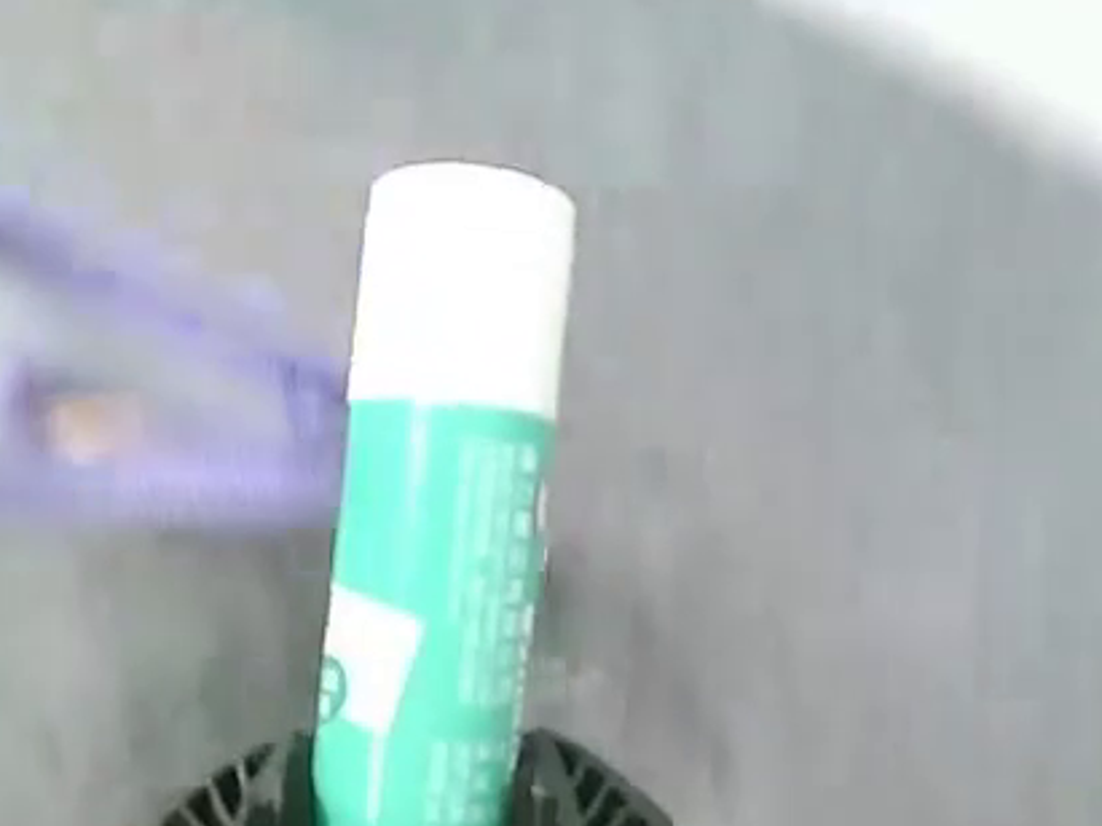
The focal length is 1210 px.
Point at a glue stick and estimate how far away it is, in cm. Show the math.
Location: (467, 242)
Endpoints: (331, 611), (529, 631)
Apparent span = sqrt((529 - 331)^2 + (631 - 611)^2) = 199 px
True span ≈ 2.0 cm
Depth = focal length * true span / apparent span = 1210 * 2.0 / 199 = 12.2 cm
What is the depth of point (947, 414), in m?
0.405
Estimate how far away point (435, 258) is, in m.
0.119
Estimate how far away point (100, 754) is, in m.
0.340
